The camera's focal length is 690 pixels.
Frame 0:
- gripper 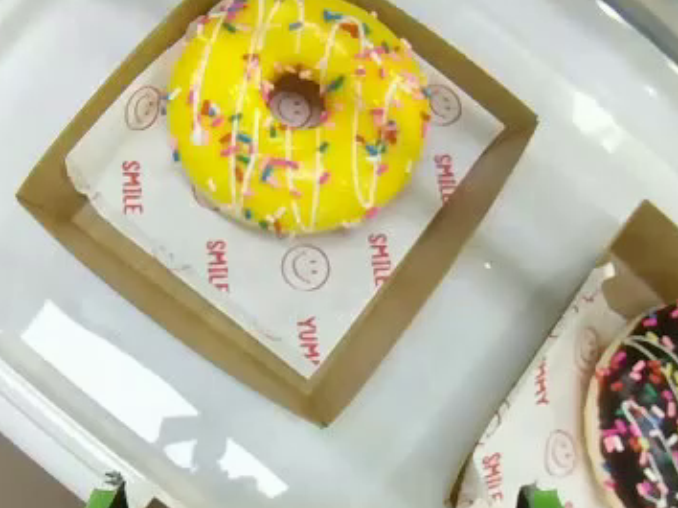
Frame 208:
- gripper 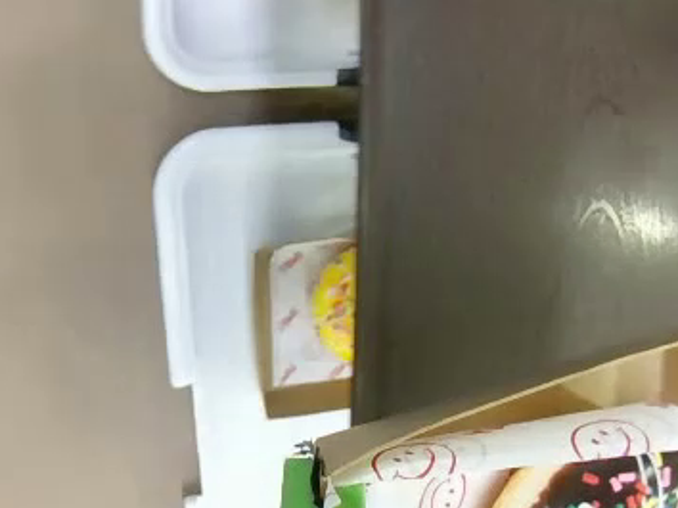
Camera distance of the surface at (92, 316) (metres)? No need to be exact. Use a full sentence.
The estimated depth of the surface at (92, 316) from the camera is 0.48 m.

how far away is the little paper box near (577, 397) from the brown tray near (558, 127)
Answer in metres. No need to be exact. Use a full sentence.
The Euclidean distance from the brown tray near (558, 127) to the little paper box near (577, 397) measures 0.18 m.

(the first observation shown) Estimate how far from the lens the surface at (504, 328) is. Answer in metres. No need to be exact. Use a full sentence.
The surface at (504, 328) lies at roughly 0.26 m from the camera.

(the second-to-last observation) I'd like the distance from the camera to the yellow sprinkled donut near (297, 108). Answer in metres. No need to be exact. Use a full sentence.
Measured from the camera, the yellow sprinkled donut near (297, 108) is 0.25 m away.

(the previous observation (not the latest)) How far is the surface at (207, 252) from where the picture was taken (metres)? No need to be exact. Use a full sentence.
The surface at (207, 252) has a depth from the camera of 0.25 m.

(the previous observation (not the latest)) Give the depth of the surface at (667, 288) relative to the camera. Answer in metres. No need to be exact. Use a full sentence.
Along the camera's viewing axis, the surface at (667, 288) is 0.27 m out.

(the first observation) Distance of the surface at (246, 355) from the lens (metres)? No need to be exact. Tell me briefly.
The depth at the surface at (246, 355) is 0.24 m.

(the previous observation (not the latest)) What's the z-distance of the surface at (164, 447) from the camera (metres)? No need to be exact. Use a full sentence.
The camera sees the surface at (164, 447) at a depth of 0.23 m.

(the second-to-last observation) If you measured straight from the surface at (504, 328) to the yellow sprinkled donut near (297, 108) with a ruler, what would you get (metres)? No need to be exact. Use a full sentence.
In the real scene, the surface at (504, 328) and the yellow sprinkled donut near (297, 108) are separated by 0.11 m, point to point.

